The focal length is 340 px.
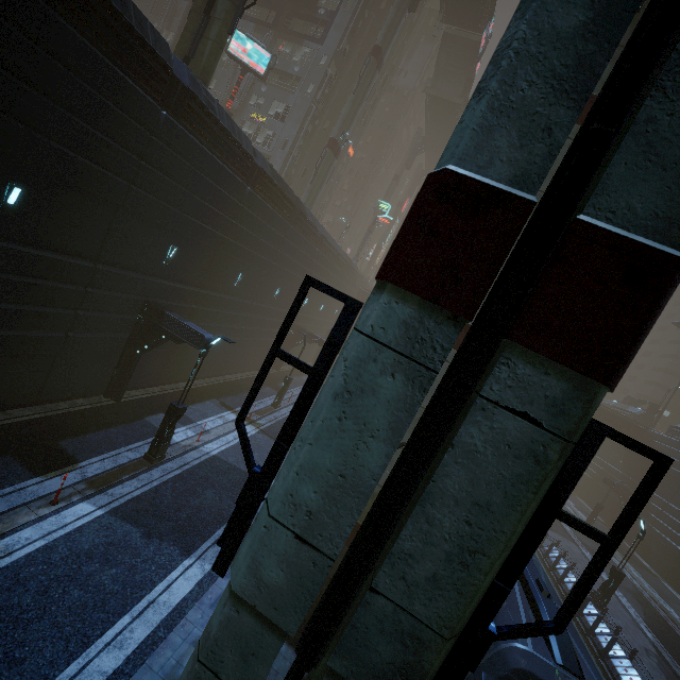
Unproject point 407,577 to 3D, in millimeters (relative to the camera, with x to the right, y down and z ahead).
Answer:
(600, 2112, 3023)

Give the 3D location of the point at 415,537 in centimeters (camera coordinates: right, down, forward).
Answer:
(67, 174, 301)

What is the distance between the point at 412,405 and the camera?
9.94ft

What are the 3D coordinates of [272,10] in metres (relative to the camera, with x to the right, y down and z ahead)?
(-7.36, -35.99, 37.09)

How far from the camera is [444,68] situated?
4144 centimetres

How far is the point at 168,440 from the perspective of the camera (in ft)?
43.5

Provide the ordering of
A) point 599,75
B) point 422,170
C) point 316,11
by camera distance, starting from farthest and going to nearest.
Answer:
point 422,170 → point 316,11 → point 599,75

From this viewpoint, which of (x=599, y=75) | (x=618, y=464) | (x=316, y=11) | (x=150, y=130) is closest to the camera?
(x=599, y=75)

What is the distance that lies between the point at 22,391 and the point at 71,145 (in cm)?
882

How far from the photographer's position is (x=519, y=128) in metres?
2.85

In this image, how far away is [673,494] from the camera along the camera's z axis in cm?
3322

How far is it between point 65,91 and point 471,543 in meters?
13.7

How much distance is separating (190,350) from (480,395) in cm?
2018

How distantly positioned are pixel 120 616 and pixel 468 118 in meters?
11.5

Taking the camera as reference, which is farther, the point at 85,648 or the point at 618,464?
the point at 618,464

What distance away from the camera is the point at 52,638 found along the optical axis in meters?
6.97

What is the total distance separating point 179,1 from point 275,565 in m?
57.1

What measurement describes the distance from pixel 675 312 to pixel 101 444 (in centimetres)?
9788

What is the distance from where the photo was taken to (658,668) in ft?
53.9

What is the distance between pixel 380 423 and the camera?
10.2 feet

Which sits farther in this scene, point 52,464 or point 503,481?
point 52,464

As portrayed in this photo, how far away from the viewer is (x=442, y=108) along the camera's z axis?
4606 centimetres

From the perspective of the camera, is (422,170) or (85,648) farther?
(422,170)
